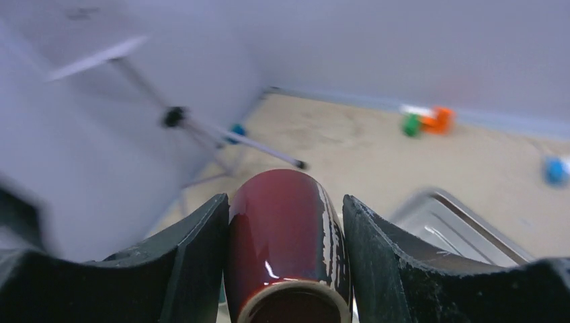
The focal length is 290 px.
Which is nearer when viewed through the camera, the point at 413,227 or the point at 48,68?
the point at 413,227

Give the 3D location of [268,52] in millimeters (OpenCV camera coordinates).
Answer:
(-67, -344, 889)

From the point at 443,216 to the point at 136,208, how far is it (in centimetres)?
79.5

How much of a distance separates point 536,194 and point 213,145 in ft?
2.701

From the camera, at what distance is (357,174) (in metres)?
0.650

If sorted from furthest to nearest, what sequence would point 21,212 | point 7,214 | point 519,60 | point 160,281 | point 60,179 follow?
1. point 60,179
2. point 519,60
3. point 21,212
4. point 7,214
5. point 160,281

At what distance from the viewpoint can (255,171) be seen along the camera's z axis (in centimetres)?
80.1

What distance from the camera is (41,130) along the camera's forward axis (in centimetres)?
65.4

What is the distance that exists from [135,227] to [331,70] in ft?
2.361

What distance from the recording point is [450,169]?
562mm

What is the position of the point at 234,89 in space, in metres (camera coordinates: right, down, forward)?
(-0.185, -0.255, 0.972)

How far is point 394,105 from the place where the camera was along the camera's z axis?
0.713 metres

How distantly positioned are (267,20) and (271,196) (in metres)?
0.744

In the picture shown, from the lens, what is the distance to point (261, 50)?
90.0cm

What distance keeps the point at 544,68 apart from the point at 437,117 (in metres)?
0.178

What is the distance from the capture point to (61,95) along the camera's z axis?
662mm

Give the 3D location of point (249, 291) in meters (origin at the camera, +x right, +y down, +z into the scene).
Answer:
(-0.016, 0.048, 0.113)

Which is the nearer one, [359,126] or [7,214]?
[7,214]

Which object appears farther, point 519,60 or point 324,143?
point 324,143

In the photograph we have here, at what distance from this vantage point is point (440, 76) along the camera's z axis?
583mm

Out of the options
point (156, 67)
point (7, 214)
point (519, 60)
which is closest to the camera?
point (7, 214)

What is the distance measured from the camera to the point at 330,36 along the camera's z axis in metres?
0.677

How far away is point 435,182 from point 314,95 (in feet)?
1.497
